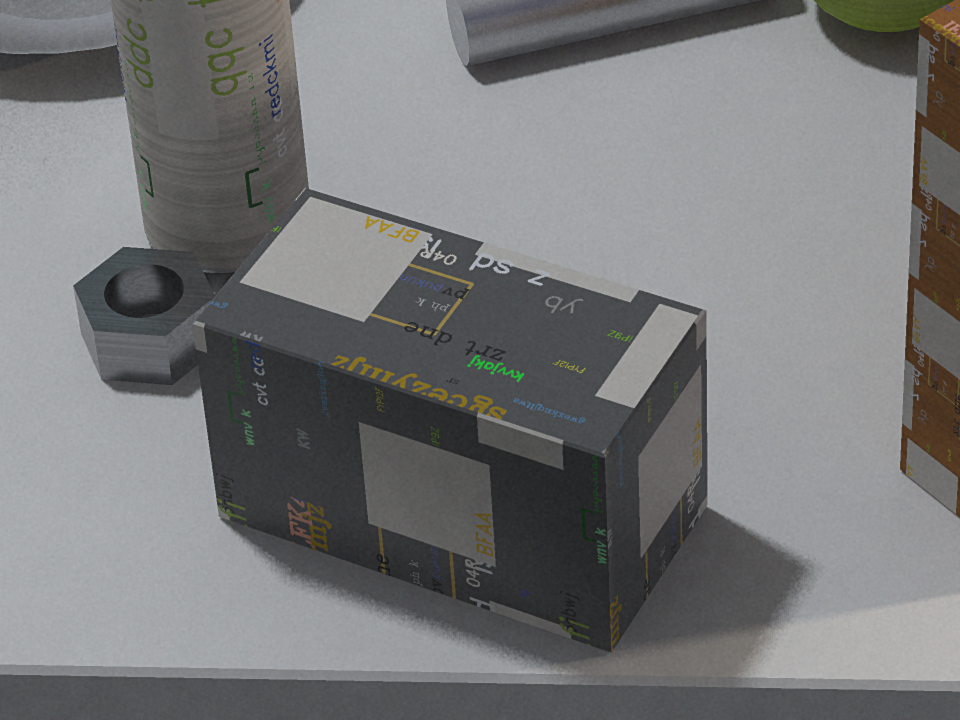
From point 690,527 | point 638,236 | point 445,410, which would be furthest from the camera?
point 638,236

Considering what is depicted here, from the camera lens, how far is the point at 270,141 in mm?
1101

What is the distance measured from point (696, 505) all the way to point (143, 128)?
0.681 feet

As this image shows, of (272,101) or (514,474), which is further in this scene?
(272,101)

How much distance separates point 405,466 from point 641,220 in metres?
0.177

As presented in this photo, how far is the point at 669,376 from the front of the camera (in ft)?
3.230

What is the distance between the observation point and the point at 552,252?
1.134 metres

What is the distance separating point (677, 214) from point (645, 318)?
15.5 cm

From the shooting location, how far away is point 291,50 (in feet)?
3.597

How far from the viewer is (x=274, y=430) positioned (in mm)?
1016

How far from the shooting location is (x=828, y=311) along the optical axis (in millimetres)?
1108

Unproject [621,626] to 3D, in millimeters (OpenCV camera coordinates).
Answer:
(39, 74, 1009)

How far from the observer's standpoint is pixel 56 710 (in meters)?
1.026

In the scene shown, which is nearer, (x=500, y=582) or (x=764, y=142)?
(x=500, y=582)

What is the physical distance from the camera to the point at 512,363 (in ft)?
3.227

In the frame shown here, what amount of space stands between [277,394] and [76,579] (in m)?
0.087

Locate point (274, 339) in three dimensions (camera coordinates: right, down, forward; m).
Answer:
(-0.056, -0.006, 0.995)
